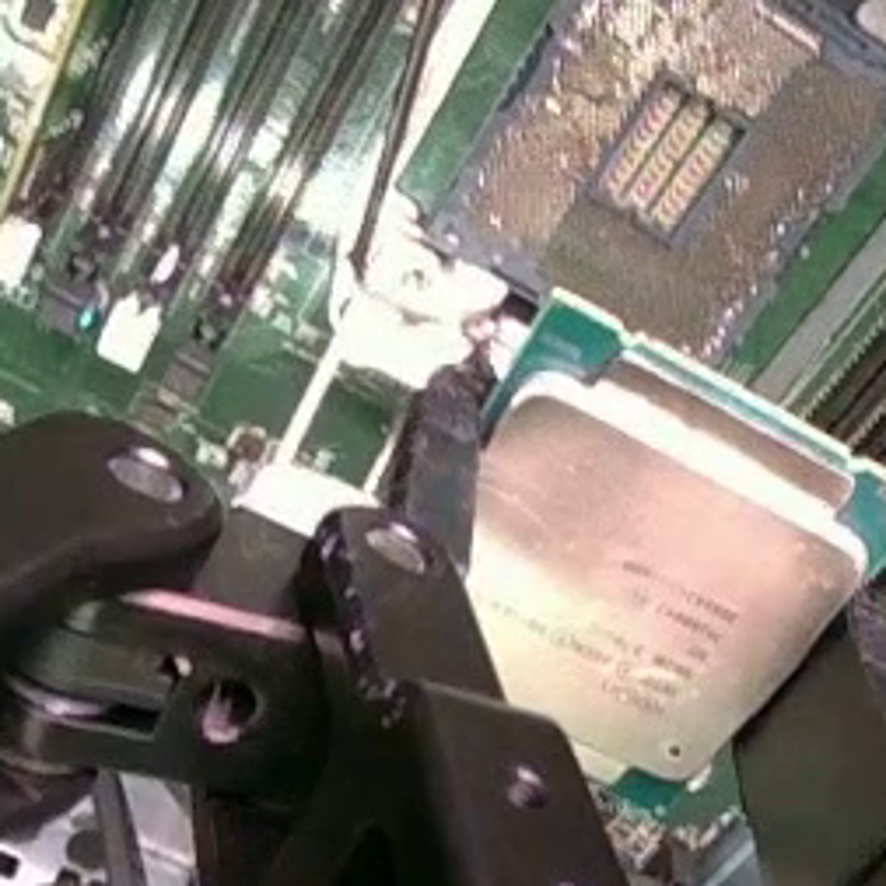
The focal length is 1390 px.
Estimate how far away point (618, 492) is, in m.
0.144
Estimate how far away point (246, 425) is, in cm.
23.6
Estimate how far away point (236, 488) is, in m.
0.244
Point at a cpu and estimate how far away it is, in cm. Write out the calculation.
Location: (670, 555)
Edge pixels: (480, 470), (801, 657)
Size in pixels = sqrt((801 - 480)^2 + (657 - 470)^2) = 371 px
Real size: about 4.1 cm
Depth = focal length * real size / size in pixels = 1390 * 4.1 / 371 = 15.4 cm
